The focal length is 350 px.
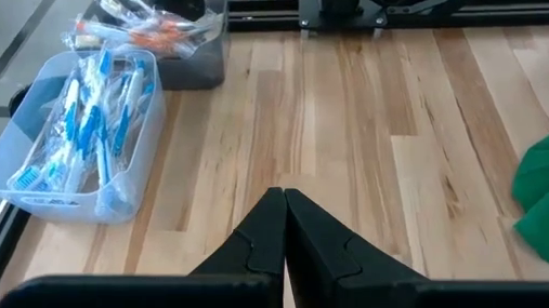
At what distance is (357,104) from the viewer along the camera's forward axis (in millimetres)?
456

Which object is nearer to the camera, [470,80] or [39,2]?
[470,80]

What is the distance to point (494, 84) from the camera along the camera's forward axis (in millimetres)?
466

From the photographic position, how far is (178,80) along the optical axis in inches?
18.33

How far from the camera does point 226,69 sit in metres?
0.499

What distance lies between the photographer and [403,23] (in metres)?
0.531

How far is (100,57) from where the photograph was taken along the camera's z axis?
1.301 ft

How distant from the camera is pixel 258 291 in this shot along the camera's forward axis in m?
0.035

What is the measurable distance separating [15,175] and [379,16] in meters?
0.503

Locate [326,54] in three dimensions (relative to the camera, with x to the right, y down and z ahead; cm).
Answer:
(7.4, -14.4, 51.1)

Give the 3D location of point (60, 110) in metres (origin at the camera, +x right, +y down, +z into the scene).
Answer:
(-0.242, -0.049, 0.379)

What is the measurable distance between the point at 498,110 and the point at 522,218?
0.151 meters

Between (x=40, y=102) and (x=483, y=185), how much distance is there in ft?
1.633

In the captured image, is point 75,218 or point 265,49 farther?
point 265,49

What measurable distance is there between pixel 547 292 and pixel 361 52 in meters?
0.510

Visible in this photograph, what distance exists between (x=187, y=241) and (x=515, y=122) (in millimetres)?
402

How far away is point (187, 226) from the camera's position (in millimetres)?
366

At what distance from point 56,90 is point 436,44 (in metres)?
0.513

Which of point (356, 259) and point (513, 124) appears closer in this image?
point (356, 259)

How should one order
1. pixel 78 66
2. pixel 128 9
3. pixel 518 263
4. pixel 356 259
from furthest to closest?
1. pixel 128 9
2. pixel 78 66
3. pixel 518 263
4. pixel 356 259

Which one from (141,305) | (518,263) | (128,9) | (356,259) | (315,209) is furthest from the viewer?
(128,9)

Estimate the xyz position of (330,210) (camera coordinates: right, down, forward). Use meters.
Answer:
(0.058, 0.059, 0.373)

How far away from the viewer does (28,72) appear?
1.809 m
